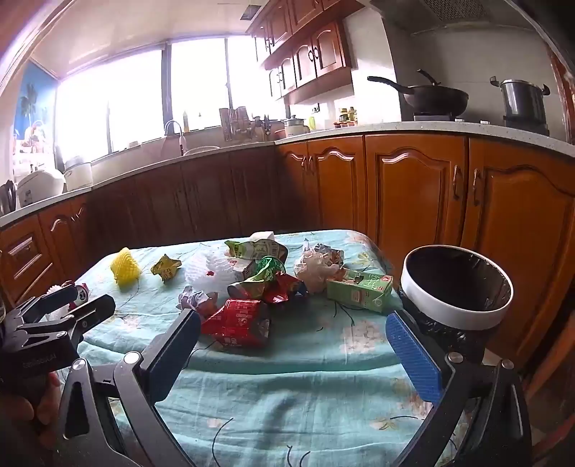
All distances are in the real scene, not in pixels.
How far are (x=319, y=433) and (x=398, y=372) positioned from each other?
95 millimetres

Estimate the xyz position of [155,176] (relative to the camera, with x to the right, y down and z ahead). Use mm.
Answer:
(-892, -456, 1204)

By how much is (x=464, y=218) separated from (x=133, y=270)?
3.009ft

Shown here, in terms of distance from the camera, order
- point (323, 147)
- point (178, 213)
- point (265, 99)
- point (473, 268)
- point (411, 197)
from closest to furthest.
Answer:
point (473, 268), point (411, 197), point (323, 147), point (178, 213), point (265, 99)

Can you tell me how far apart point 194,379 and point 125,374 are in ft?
0.588

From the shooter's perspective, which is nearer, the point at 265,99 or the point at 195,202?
the point at 195,202

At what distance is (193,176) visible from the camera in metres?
1.325

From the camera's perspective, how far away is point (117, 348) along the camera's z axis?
22.1 centimetres

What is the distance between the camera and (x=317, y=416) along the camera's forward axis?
15.0cm

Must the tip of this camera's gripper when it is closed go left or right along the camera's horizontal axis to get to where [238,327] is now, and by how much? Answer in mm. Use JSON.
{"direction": "left", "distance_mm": 58}

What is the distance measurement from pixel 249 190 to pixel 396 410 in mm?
1544

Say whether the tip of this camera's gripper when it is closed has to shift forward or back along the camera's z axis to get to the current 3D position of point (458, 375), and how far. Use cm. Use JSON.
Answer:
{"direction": "back", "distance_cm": 8.0}

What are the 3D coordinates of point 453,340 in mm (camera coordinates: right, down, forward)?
(197, 115, 198)

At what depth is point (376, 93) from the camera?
36.33 inches

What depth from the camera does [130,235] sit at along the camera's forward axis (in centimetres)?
123.6

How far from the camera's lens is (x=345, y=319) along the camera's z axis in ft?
0.866

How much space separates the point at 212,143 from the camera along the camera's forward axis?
1.640 m

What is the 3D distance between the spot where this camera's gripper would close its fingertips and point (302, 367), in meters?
0.112

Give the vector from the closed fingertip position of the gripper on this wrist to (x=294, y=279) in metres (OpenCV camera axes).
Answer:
(0.002, 0.004, 0.145)

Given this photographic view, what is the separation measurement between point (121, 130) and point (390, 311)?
2.317 metres

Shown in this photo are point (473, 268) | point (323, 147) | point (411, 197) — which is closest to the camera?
point (473, 268)

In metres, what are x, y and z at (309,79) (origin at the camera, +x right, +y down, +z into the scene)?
(0.126, -1.203, 1.268)

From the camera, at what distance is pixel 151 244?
133.0cm

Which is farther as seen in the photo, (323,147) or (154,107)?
(154,107)

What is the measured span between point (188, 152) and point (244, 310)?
1704mm

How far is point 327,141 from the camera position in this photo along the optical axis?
3.262ft

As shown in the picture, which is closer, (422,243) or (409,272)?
(409,272)
